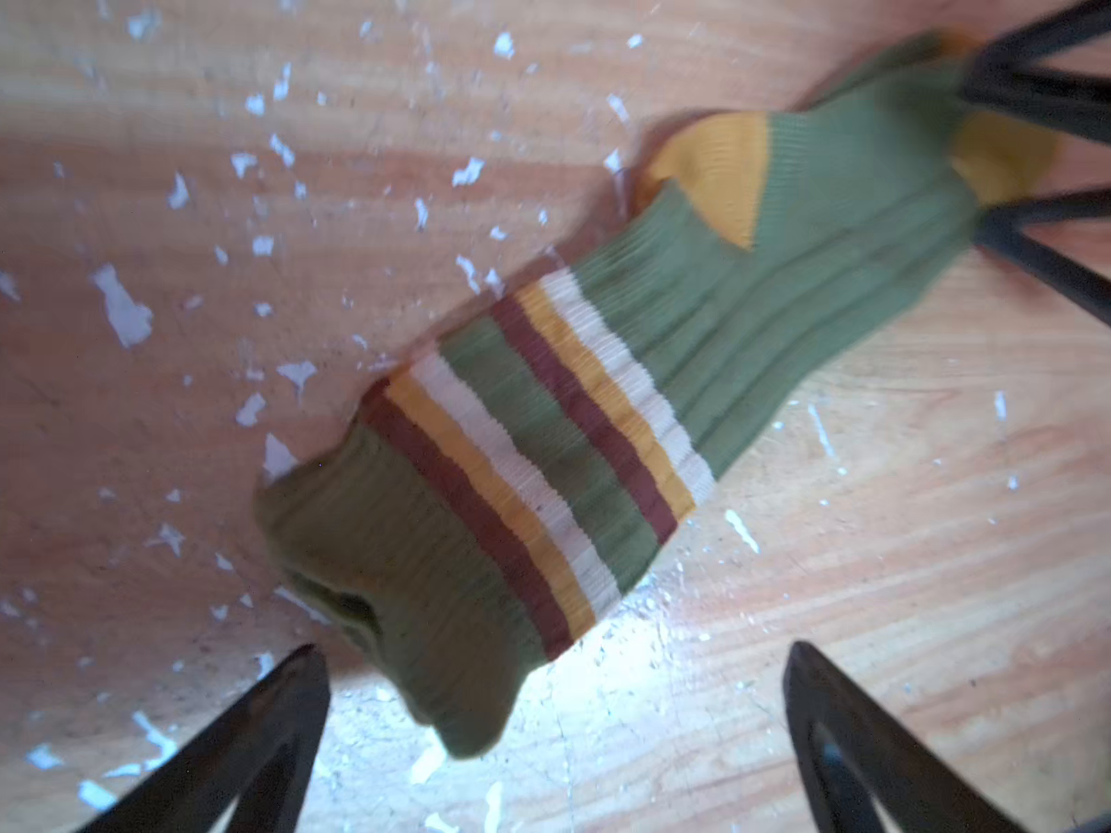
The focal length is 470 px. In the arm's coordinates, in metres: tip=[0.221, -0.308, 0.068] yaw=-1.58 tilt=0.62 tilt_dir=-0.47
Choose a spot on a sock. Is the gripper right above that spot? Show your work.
Sock: pixel (496, 501)
Spot straight below the gripper: (502, 604)
Gap right in the image ≈ -0.001 m
Gap up in the image ≈ 0.027 m
Image right, in the arm's axes = (cos(yaw), sin(yaw)) = (cos(-1.58), sin(-1.58)) = (-0.009, -1.000)
Image up, in the arm's axes = (-sin(yaw), cos(yaw)) = (1.000, -0.009)
Move = gap right × image right + gap up × image up = -0.001 × (-0.009, -1.000) + 0.027 × (1.000, -0.009) = (0.027, 0.001) m
New position = tip + move = (0.221, -0.308) + (0.027, 0.001) = (0.248, -0.307) m
Distance to move = √(0.027² + 0.001²) = 0.027 m
Lined up (within 0.02 m)? 0.027 ≥ 0.02, so no
